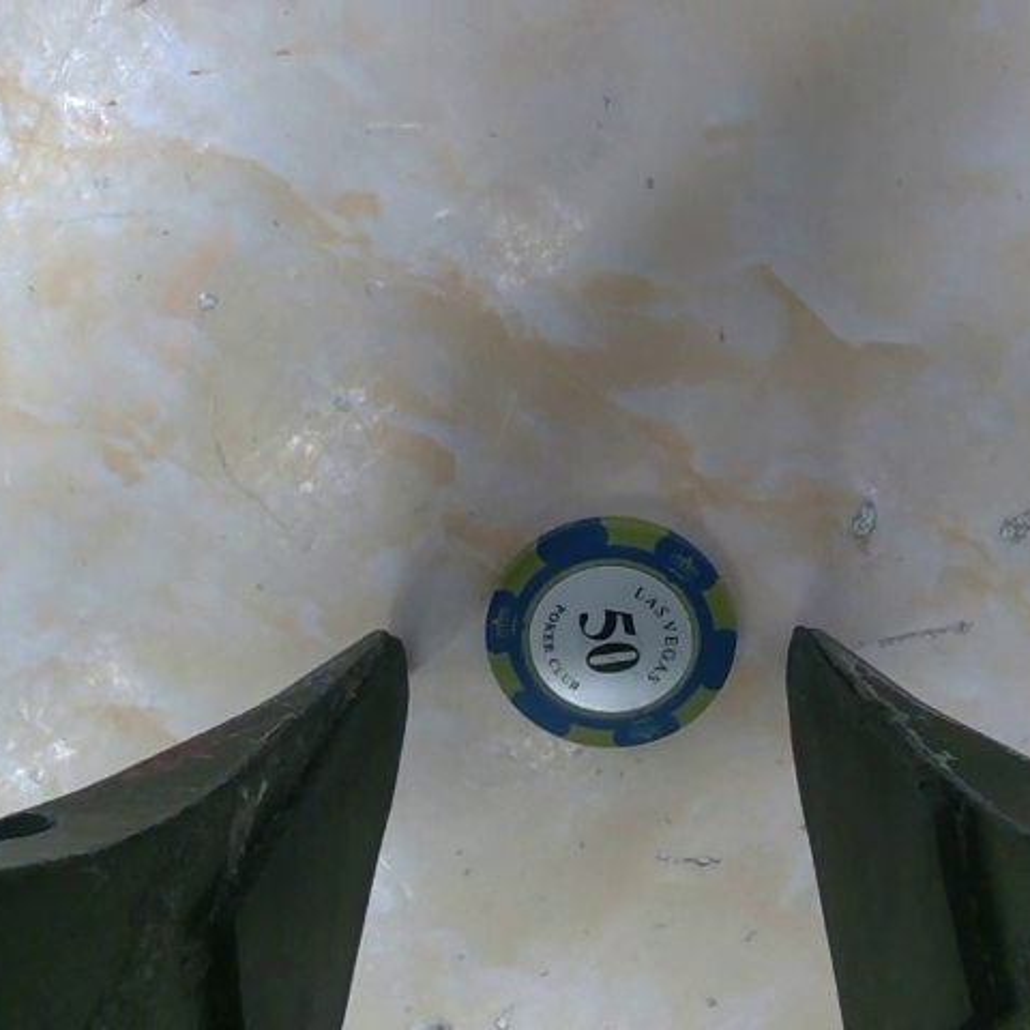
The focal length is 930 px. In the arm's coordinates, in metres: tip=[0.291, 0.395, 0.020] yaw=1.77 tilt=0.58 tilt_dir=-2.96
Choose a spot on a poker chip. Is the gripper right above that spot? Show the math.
Poker chip: at (612, 631)
Where the gripper would land: (596, 646)
Gap right in the picture ≈ 0.003 m
Gap up in the picture ≈ 0.003 m
Picture right, in the arm's axes = (cos(yaw), sin(yaw)) = (cos(1.77), sin(1.77)) = (-0.198, 0.980)
Picture up, in the arm's axes = (-sin(yaw), cos(yaw)) = (-0.980, -0.198)
Move = gap right × picture right + gap up × picture up = 0.003 × (-0.198, 0.980) + 0.003 × (-0.980, -0.198) = (-0.004, 0.002) m
Target = tip + move = (0.291, 0.395) + (-0.004, 0.002) = (0.287, 0.397) m
Length of the move = √((-0.004)² + 0.002²) = 0.004 m
Lined up (within 0.02 m)? 0.004 < 0.02, so yes
